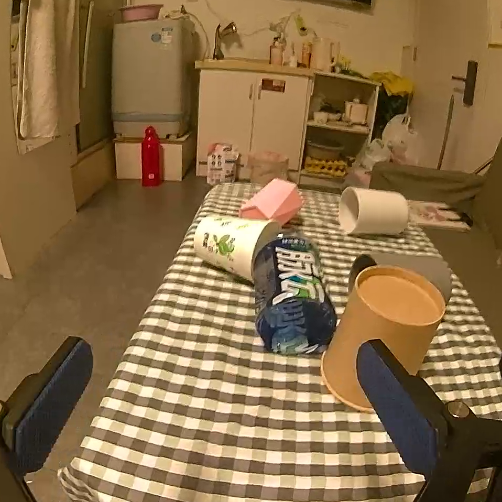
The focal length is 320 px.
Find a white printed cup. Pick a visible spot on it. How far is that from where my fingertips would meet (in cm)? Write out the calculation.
Where the fingertips would meet: at (223, 333), depth ≈ 13.1 cm
White printed cup: at (230, 247), depth ≈ 32.9 cm
Forward = object depth − fingertip depth = 32.9 − 13.1 = 19.8 cm
Right of the fingertips ≈ 0.8 cm
Down from the fingertips ≈ -3.6 cm
Straight-line distance = √(forward² + right² + down²) = √(19.8² + 0.8² + (-3.6)²) = 20.1 cm
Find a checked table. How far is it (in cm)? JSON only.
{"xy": [236, 415], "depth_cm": 21.0}
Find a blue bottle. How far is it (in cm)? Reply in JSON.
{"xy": [293, 294], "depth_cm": 23.6}
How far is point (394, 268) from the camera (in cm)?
23.2
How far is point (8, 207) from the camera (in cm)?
103.4
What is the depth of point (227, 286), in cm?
34.3
